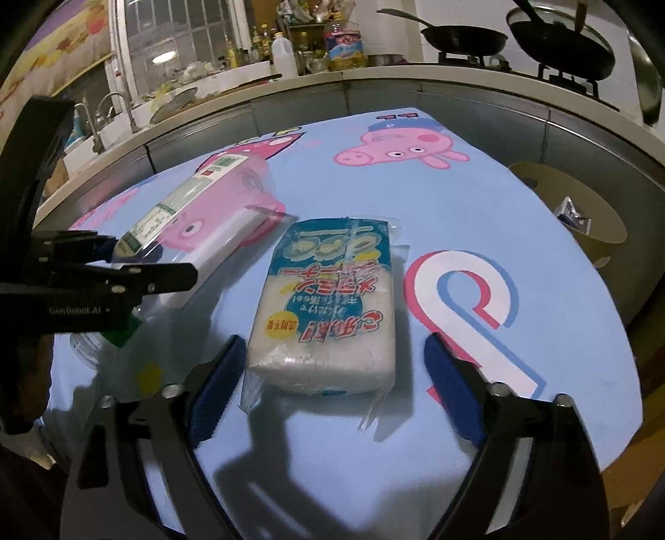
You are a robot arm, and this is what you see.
depth of the kitchen counter @ (374, 79)
No need to be exact. Reply in plain English.
Answer: The estimated depth of the kitchen counter @ (374, 79) from the camera is 66 cm.
Going by depth from the camera, is pixel (289, 132) the nearer one relative to pixel (552, 262)? Write 1 for yes and 0 for no.
Answer: 0
Estimate the camera's range to pixel (260, 477). No need to be exact. Reply in plain English.
Answer: The camera's distance to pixel (260, 477) comes out to 8 cm.
What is the distance between the camera and pixel (397, 58)? No need to be exact. Reply in plain English.
Answer: Along the camera's viewing axis, pixel (397, 58) is 85 cm out.
Pixel (523, 196) is how far from the camera? No need to be exact. Reply in plain English.
Answer: Pixel (523, 196) lies at roughly 18 cm from the camera.
Pixel (289, 236) or pixel (284, 385), which one's closer? Reply in plain English.
Answer: Depth-wise, of pixel (284, 385) and pixel (289, 236), the nearer is pixel (284, 385).
How far would I have to move to get from the kitchen counter @ (374, 79) to pixel (284, 385) in a straight line? No need to be exact. Reply in plain English.
Answer: The kitchen counter @ (374, 79) and pixel (284, 385) are 89 cm apart.
